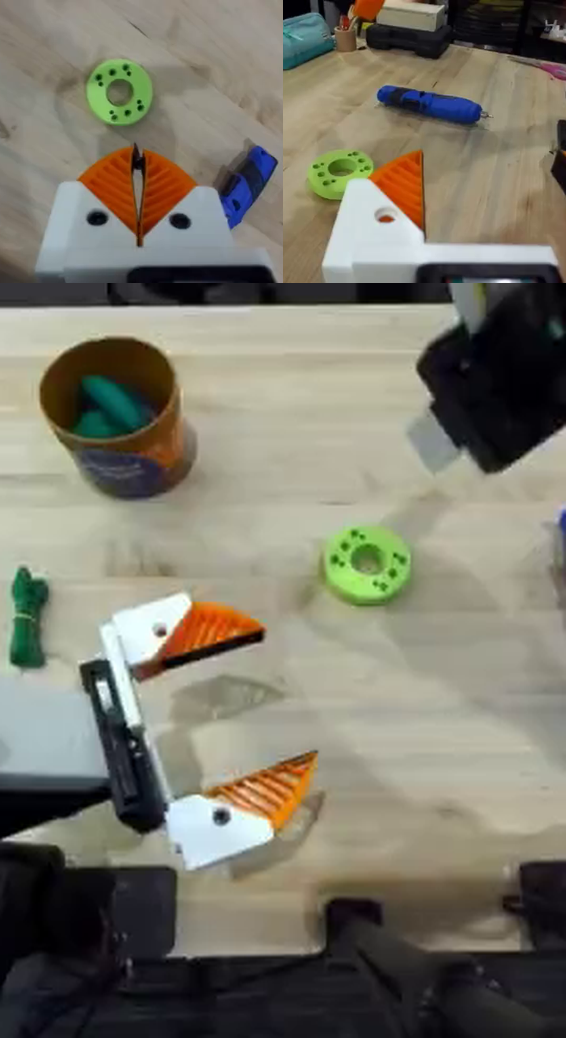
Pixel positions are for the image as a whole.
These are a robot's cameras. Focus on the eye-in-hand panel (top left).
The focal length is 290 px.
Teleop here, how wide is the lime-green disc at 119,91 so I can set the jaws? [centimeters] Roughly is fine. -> About 9 cm.
